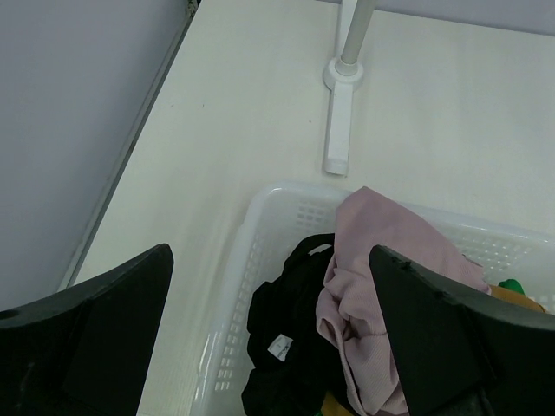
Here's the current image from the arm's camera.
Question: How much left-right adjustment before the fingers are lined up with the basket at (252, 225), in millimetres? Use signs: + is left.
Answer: 25

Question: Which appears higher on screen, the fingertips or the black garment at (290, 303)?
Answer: the fingertips

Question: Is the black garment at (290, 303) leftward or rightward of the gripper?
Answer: right

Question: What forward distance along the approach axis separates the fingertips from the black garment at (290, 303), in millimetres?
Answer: 61

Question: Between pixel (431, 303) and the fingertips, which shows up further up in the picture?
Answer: the fingertips

